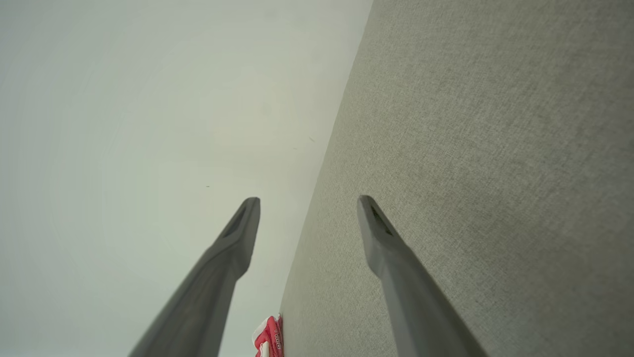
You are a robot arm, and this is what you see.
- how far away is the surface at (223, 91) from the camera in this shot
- About 54.3 cm
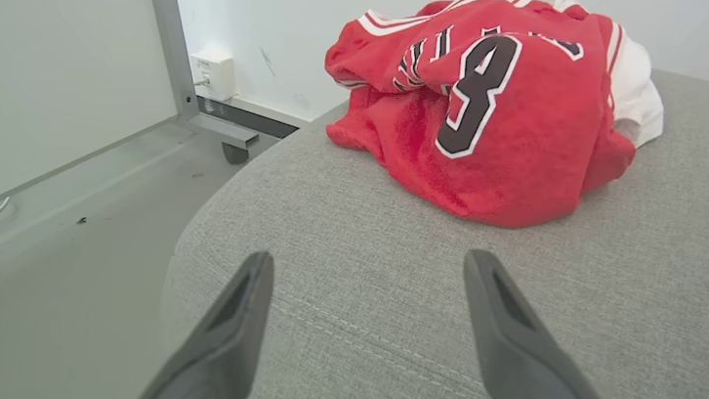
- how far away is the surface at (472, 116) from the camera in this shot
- About 25.6 cm
